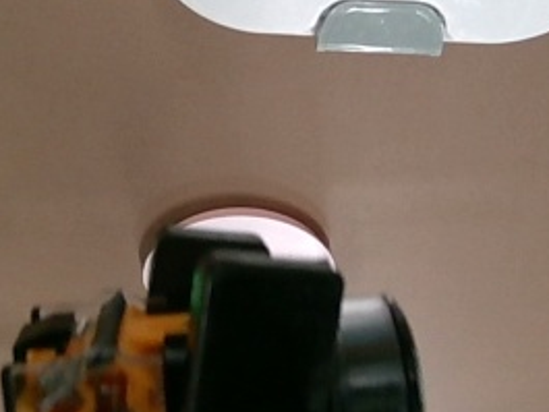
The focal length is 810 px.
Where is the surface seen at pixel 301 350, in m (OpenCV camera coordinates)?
(0.005, 0.029, 0.161)

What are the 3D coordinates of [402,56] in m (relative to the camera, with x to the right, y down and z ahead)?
(0.097, -0.112, 0.600)

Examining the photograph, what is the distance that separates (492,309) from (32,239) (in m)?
0.471

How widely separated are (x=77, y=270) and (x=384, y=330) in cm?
62.3

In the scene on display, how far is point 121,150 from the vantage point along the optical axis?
66.6 cm

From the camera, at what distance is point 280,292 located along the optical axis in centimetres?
15.9

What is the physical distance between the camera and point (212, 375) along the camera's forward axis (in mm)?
157

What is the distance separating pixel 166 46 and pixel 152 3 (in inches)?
1.52

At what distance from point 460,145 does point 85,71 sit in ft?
1.015

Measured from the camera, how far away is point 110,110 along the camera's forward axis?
2.080ft

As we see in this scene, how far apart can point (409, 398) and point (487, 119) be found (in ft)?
1.636

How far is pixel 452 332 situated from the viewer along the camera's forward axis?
2.869ft

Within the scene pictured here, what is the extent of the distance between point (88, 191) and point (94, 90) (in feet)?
0.375

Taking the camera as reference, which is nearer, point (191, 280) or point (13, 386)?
point (13, 386)

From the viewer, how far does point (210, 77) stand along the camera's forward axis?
61.1cm

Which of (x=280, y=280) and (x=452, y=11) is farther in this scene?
(x=452, y=11)

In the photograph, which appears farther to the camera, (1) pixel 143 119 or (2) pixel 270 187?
(2) pixel 270 187

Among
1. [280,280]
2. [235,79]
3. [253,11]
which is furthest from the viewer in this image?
[235,79]

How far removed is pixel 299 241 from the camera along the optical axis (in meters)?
0.733

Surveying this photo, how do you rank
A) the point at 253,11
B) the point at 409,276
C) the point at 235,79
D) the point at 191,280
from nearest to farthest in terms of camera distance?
the point at 191,280, the point at 253,11, the point at 235,79, the point at 409,276

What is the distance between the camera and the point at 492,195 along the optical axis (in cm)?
71.5

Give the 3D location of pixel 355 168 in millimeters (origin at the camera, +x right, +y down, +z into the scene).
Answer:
(69, -32, 686)

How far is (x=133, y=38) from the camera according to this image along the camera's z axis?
584mm
